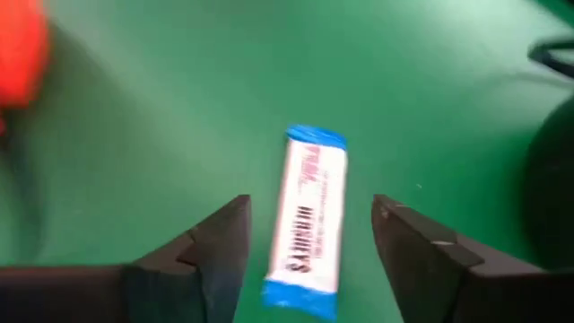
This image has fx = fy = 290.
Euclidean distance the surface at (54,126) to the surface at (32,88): 1 inch
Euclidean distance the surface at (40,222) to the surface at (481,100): 10 inches
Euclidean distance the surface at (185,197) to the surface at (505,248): 7 inches
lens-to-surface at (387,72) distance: 8 inches
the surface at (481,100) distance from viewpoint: 8 inches
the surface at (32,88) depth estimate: 6 inches
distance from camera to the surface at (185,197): 6 inches
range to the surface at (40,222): 5 inches
